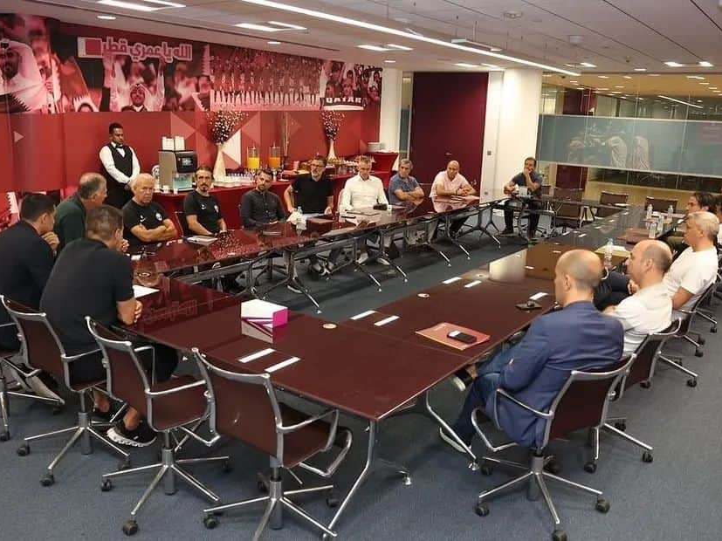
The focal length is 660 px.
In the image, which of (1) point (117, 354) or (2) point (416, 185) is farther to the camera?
(2) point (416, 185)

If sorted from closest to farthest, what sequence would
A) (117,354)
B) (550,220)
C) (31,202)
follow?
(117,354)
(31,202)
(550,220)

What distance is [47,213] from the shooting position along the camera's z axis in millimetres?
3841

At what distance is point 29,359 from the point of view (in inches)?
138

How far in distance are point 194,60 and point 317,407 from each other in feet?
21.7

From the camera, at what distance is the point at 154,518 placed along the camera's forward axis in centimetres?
308

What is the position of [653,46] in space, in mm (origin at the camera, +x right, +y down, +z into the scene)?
(3511, -2688, 7895)

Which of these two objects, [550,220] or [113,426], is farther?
[550,220]

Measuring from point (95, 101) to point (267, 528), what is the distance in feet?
21.9

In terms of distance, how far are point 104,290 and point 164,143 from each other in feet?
19.2

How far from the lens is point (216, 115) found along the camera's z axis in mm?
9732

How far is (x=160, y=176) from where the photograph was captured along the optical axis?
868 cm

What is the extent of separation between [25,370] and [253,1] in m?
2.77

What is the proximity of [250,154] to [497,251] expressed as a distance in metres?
4.11

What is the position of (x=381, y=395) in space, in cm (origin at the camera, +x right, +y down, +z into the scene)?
(9, 52, 273)

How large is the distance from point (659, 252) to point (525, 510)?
1.61 metres

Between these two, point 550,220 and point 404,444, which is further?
point 550,220

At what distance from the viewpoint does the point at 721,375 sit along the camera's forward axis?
5100 millimetres

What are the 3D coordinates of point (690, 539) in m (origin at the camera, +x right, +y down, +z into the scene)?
(1.53, 1.25, 3.06)

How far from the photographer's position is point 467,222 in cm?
1121

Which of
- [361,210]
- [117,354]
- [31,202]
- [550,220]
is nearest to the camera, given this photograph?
[117,354]

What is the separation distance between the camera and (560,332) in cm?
287

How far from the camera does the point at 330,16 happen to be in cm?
498
